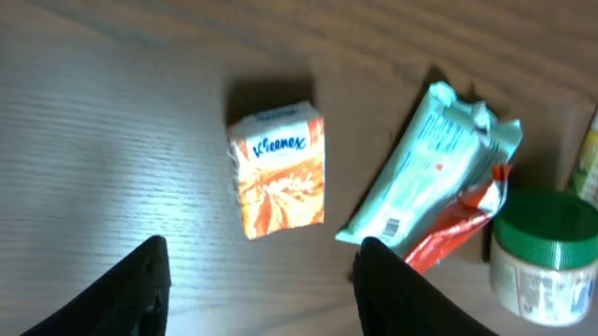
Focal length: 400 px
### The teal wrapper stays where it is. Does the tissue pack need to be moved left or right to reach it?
right

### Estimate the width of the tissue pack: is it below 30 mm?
No.

